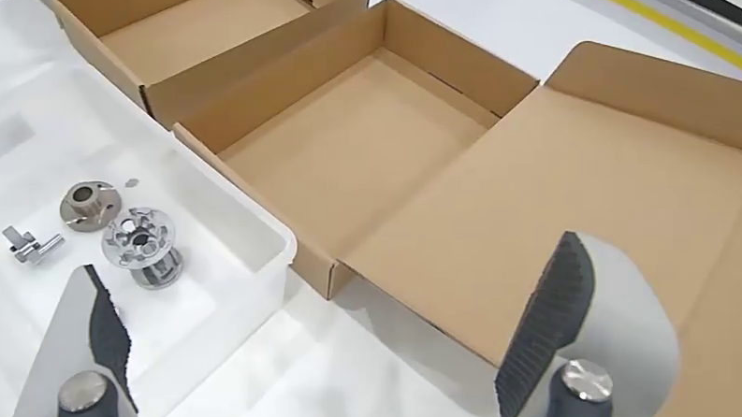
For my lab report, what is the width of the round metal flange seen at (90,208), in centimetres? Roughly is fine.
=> 6 centimetres
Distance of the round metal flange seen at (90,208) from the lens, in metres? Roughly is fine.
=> 0.42 metres
